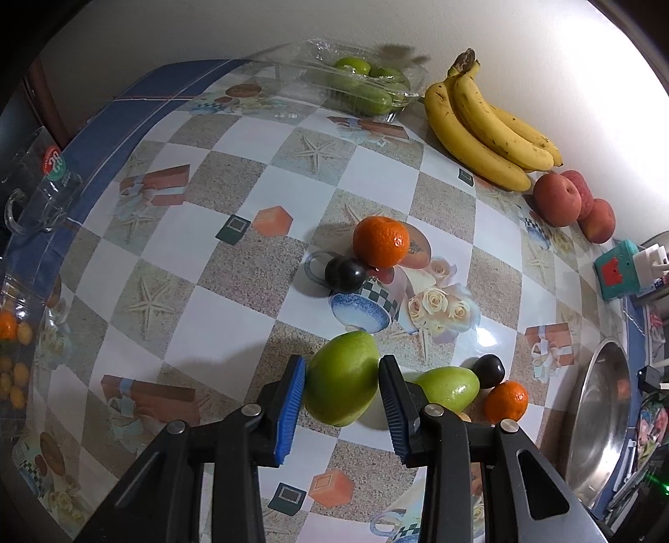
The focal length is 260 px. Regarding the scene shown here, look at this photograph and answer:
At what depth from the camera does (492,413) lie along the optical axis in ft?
0.492

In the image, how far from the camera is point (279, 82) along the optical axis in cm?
25.5

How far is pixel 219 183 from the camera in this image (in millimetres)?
196

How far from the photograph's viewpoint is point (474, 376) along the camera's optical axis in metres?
0.150

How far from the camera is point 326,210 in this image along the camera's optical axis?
20.2 cm

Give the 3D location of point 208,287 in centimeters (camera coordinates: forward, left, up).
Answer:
(17.0, 9.5, 0.5)

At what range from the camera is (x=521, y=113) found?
23.5 centimetres

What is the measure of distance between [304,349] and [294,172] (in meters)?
0.152

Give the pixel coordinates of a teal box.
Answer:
(617, 272)

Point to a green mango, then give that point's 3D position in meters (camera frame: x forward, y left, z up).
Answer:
(343, 378), at (0.110, -0.002, -0.038)

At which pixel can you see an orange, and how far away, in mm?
[381,242], 165 mm

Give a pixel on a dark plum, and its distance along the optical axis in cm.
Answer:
(345, 274), 16.3 cm

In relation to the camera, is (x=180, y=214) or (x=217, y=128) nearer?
(x=180, y=214)

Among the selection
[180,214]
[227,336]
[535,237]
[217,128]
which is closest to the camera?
[227,336]

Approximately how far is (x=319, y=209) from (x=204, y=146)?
0.475 feet

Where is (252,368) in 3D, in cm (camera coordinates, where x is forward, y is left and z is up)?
(15.8, 5.7, -4.9)

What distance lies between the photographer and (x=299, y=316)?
0.571ft

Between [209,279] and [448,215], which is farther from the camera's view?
[448,215]

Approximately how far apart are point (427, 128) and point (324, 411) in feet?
1.103

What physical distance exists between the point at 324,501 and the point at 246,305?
14.9 cm

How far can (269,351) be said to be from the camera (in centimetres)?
16.4

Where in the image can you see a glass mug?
[38, 184]
